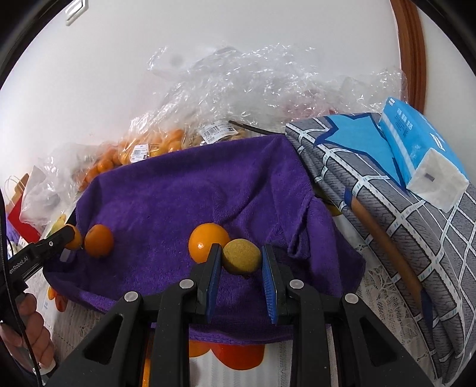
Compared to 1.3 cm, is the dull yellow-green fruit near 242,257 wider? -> yes
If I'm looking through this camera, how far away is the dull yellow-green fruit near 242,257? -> around 105 mm
